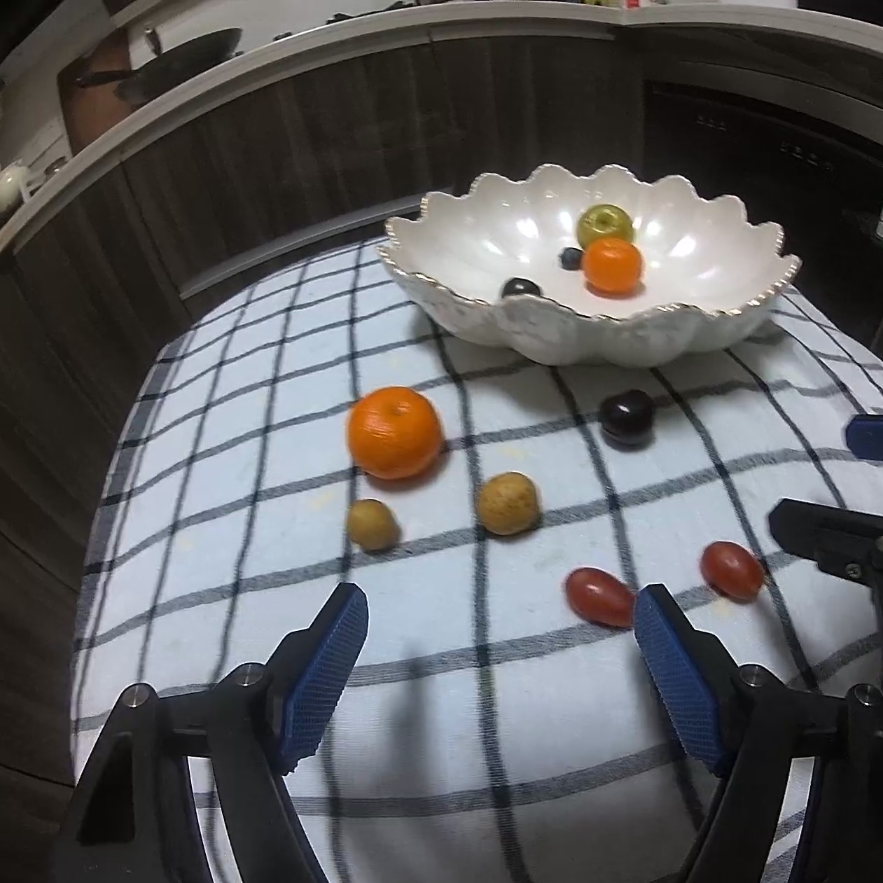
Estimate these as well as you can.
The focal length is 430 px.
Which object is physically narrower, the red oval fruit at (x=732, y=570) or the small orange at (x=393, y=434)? The red oval fruit
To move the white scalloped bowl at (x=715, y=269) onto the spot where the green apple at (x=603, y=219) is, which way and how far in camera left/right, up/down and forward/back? Left 9 centimetres, up 4 centimetres, forward 1 centimetre
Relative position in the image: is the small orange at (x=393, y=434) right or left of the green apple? Left
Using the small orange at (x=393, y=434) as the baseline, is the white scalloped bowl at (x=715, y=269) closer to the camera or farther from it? Farther
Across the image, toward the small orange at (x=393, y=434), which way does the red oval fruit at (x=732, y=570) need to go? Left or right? Left
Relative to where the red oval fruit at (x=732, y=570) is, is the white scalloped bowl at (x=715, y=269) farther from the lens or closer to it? Farther
